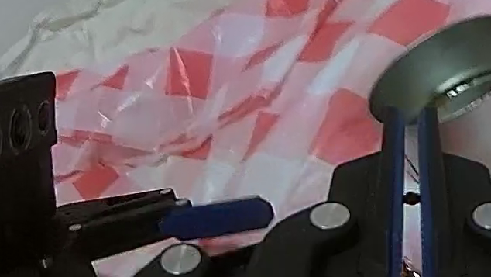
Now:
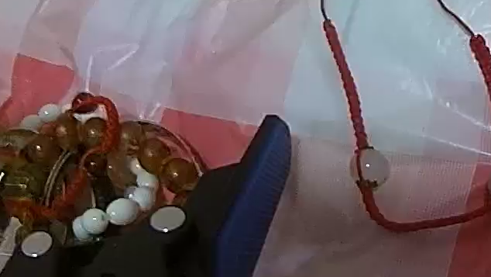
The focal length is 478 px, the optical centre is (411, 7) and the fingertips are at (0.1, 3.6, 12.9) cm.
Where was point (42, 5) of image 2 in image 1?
[292, 196]
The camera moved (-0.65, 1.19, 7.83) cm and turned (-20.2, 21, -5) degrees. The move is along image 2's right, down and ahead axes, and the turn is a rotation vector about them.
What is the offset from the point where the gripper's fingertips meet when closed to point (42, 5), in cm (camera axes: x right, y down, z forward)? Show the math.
Same point in image 1: (292, 196)
Lens distortion: too large to triangulate
Depth: about 18.3 cm
Right of the camera: about -18.2 cm
Down from the camera: about -0.1 cm
From the fingertips = (right, down, depth) - fingertips = (-18.2, -0.1, 18.3) - (0.1, 3.6, 12.9) = (-18.3, -3.7, 5.4) cm
If I closed now, would that point be between the fingertips? no
